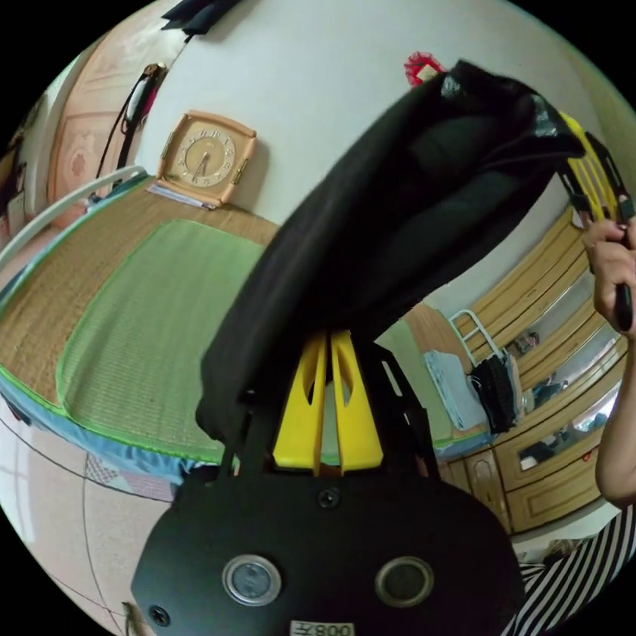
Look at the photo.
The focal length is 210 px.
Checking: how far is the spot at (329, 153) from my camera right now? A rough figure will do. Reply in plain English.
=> Around 70 cm.
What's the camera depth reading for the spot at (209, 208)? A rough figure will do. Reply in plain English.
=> Around 67 cm.
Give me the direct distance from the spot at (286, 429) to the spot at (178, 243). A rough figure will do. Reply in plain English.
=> Just about 60 cm.
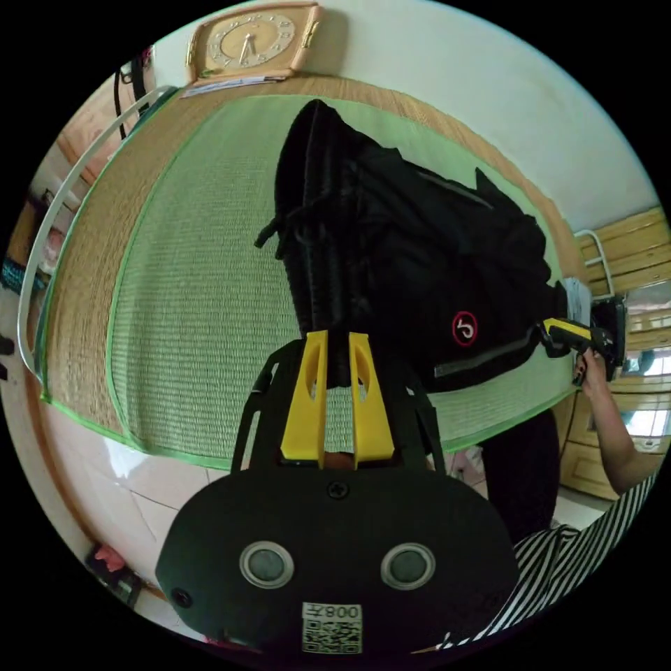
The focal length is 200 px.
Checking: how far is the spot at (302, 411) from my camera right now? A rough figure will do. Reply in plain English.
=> Around 7 cm.
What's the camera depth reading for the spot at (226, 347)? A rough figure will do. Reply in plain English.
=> Around 17 cm.
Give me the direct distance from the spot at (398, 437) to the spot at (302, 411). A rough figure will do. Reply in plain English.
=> Just about 4 cm.
